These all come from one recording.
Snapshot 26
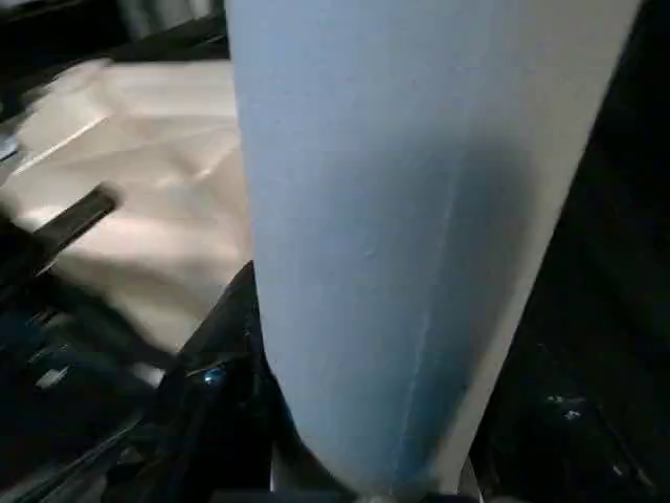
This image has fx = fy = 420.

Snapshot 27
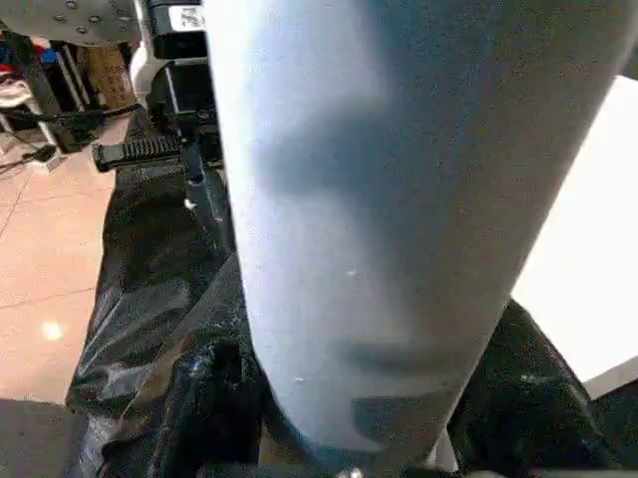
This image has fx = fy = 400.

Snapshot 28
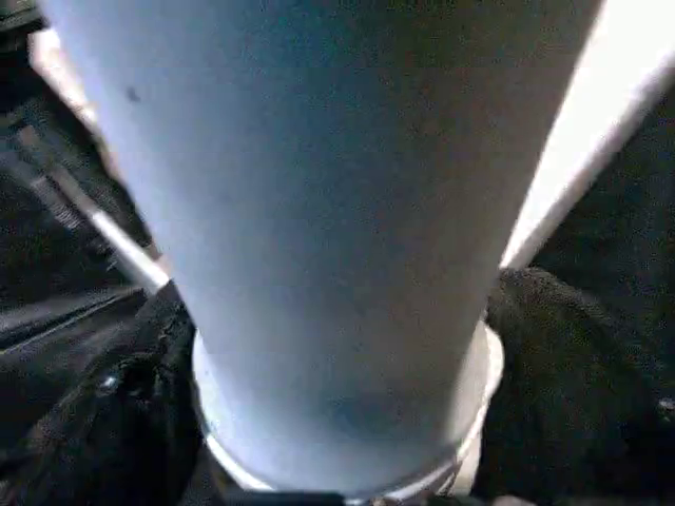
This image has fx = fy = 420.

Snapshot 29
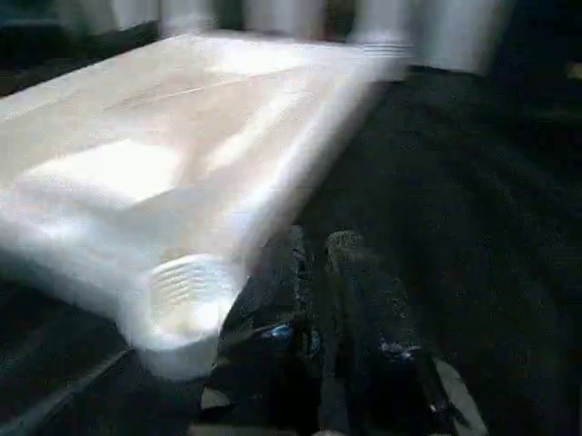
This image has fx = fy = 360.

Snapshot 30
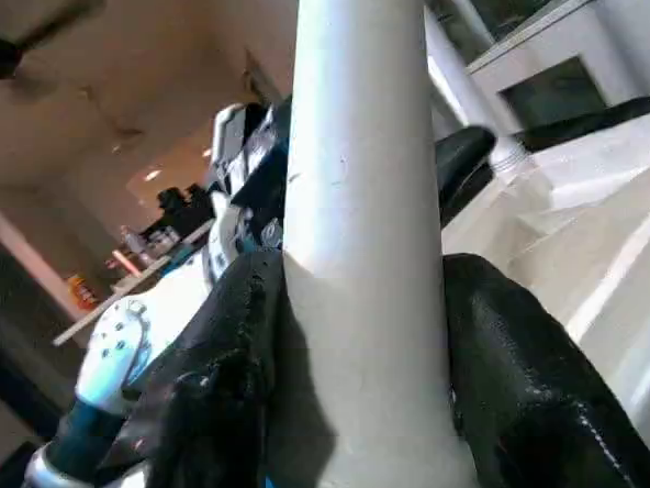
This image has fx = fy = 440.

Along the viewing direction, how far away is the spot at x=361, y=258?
Depth: 86 mm.
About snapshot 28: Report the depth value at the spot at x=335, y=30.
Around 32 mm.
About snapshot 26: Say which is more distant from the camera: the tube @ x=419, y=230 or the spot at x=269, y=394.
the spot at x=269, y=394
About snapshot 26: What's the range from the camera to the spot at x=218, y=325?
Looks like 77 mm.
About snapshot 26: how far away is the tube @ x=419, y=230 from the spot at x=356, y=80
18 mm or so.
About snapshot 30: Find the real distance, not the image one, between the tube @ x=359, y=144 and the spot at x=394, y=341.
Looks like 41 mm.
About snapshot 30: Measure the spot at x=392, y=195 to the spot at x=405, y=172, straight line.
Roughly 6 mm.
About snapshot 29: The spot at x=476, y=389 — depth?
Its depth is about 185 mm.
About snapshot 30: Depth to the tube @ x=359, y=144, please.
Maybe 92 mm.
